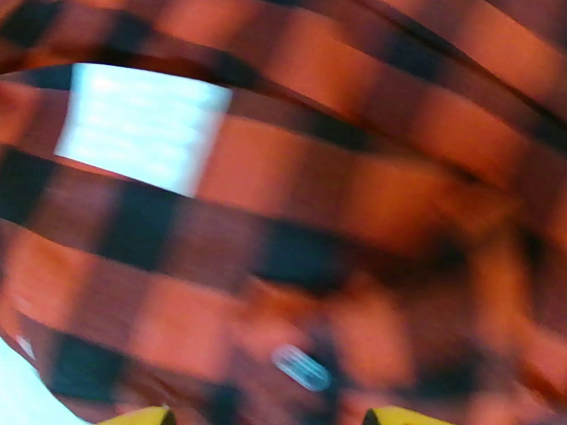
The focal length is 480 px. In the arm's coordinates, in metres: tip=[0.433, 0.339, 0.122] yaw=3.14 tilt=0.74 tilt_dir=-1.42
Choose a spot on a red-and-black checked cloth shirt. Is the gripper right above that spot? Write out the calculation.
Red-and-black checked cloth shirt: pixel (448, 196)
Where the gripper would land: (290, 353)
Offset right in the image ≈ 0.071 m
Offset up in the image ≈ 0.063 m
Image right, in the arm's axes = (cos(yaw), sin(yaw)) = (cos(3.14), sin(3.14)) = (-1.000, 0.002)
Image up, in the arm's axes = (-sin(yaw), cos(yaw)) = (-0.002, -1.000)
Move = offset right × image right + offset up × image up = 0.071 × (-1.000, 0.002) + 0.063 × (-0.002, -1.000) = (-0.071, -0.063) m
Target = tip + move = (0.433, 0.339) + (-0.071, -0.063) = (0.362, 0.276) m
Length of the move = √((-0.071)² + (-0.063)²) = 0.095 m
Lined up (within 0.02 m)? 0.095 ≥ 0.02, so no
